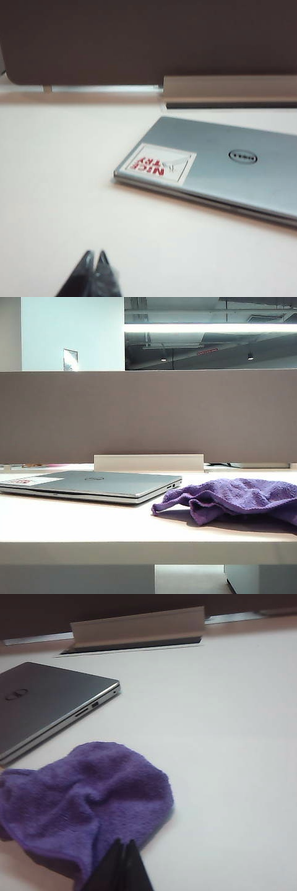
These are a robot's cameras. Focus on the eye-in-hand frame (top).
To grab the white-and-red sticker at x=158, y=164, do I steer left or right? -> right
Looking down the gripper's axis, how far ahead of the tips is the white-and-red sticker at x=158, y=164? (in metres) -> approximately 0.284 metres
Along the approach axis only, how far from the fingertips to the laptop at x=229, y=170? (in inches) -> approximately 10.6 inches
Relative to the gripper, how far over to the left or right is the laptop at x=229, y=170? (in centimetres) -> 15.6 centimetres to the right
